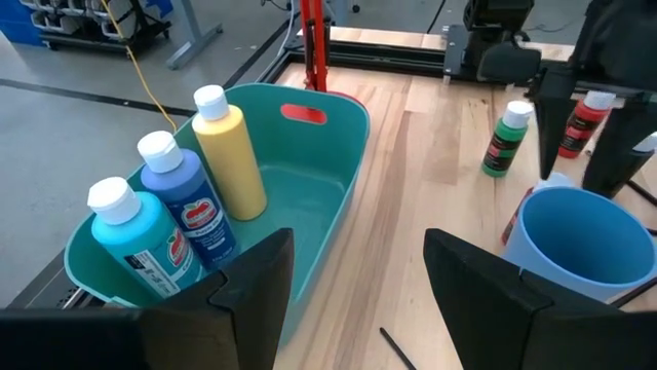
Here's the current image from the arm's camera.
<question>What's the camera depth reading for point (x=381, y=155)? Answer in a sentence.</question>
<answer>The estimated depth of point (x=381, y=155) from the camera is 18.8 inches.</answer>
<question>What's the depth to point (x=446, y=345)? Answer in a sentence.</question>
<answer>The camera depth at point (x=446, y=345) is 11.9 inches.</answer>
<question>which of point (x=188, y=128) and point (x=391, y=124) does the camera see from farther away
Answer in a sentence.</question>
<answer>Of point (x=188, y=128) and point (x=391, y=124), the more distant from the viewpoint is point (x=391, y=124).</answer>
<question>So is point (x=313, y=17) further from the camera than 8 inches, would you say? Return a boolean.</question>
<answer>True</answer>
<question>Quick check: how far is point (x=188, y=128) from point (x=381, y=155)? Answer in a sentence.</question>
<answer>Between point (x=188, y=128) and point (x=381, y=155), the distance is 10.2 inches.</answer>
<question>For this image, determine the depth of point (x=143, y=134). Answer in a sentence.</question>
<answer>In this image, the depth of point (x=143, y=134) is roughly 76.0 inches.</answer>
